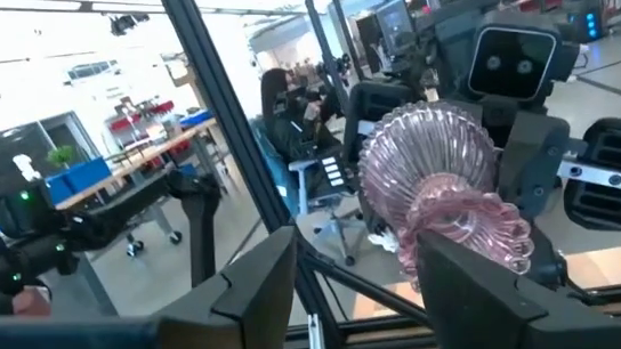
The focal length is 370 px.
Give me the range from the camera to pixel (x=615, y=48). (Unit: feet) Answer in JSON.

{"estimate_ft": 14.3}

Give me the range from the camera to pixel (x=260, y=235). (Unit: feet) Answer in JSON.

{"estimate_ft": 11.4}

Give me the range from the camera to pixel (x=618, y=106). (Unit: feet) Answer in JSON.

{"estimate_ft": 9.9}

